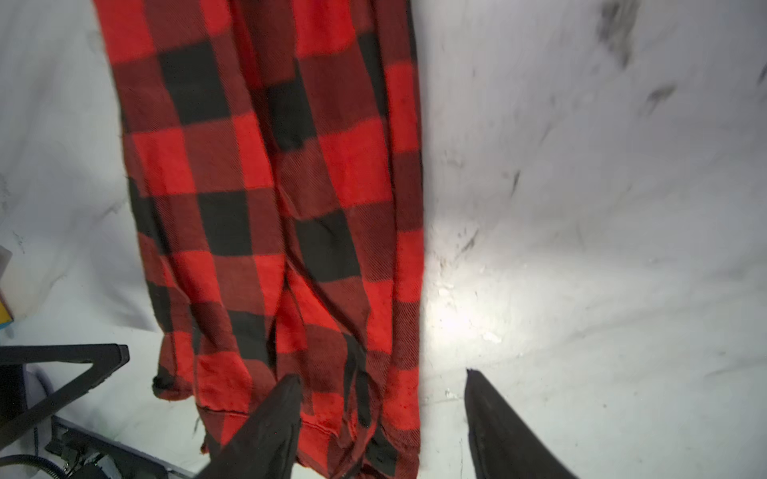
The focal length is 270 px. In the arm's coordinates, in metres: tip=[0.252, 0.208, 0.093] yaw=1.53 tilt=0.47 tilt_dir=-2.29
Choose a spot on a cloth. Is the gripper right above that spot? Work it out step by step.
Cloth: at (267, 95)
Going straight down, the gripper lands at: (417, 307)
Offset right in the picture ~ -0.085 m
Offset up in the picture ~ 0.111 m
Picture right, in the arm's axes = (cos(yaw), sin(yaw)) = (cos(1.53), sin(1.53)) = (0.041, 0.999)
Picture up, in the arm's axes = (-sin(yaw), cos(yaw)) = (-0.999, 0.041)
Move = offset right * picture right + offset up * picture up = -0.085 * (0.041, 0.999) + 0.111 * (-0.999, 0.041) = (-0.114, -0.080) m
Target = tip + move = (0.252, 0.208) + (-0.114, -0.080) = (0.138, 0.128) m
Length of the move = sqrt((-0.114)**2 + (-0.080)**2) = 0.139 m
Lined up (within 0.02 m)? 0.139 >= 0.02, so no
